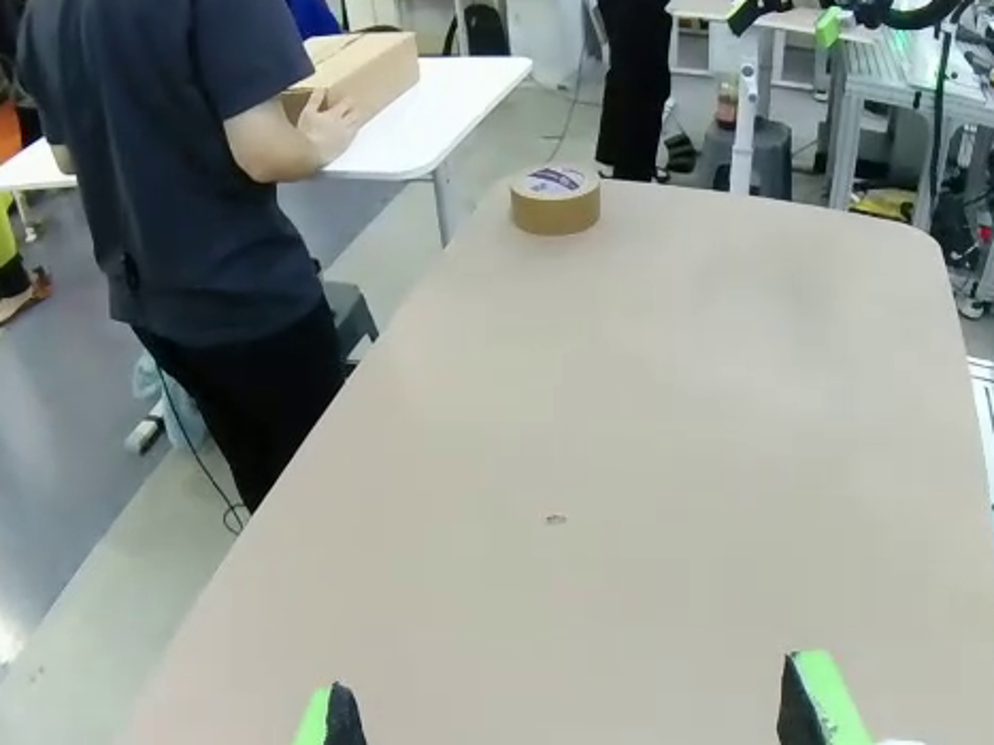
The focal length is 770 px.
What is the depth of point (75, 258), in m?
2.907
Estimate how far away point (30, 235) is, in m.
3.050
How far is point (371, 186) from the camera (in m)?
3.051
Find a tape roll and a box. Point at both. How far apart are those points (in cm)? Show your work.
Tape roll: pixel (556, 201), depth ≈ 86.2 cm
Box: pixel (354, 73), depth ≈ 119.8 cm
Difference across the image ≈ 49.2 cm
Depth difference = 119.8 - 86.2 = 33.6 cm
Straight-line distance = √(difference across the image² + depth difference²) = √(49.2² + 33.6²) = 59.6 cm
